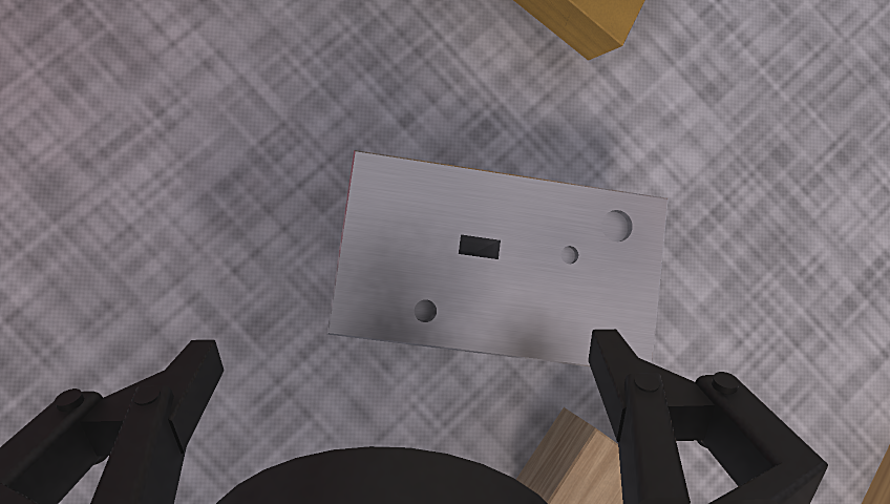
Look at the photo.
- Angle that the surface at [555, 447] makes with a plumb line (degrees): 0°
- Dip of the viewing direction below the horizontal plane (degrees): 83°
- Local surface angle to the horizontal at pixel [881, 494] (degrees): 90°
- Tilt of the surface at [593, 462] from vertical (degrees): 90°
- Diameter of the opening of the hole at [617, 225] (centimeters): 1 centimetre
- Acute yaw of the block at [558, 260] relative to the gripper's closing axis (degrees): 9°
